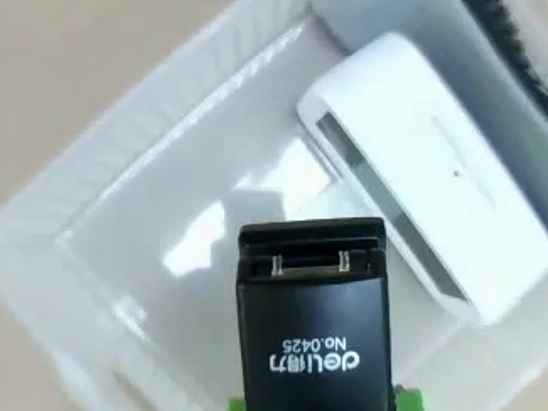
Question: how far away is the black stapler at 316,347 from point 343,51
In millimetres, please. Return JSON.
Answer: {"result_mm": 242}

Question: Is the camera closer to point 225,150 than to point 127,100? Return JSON.
Answer: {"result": false}

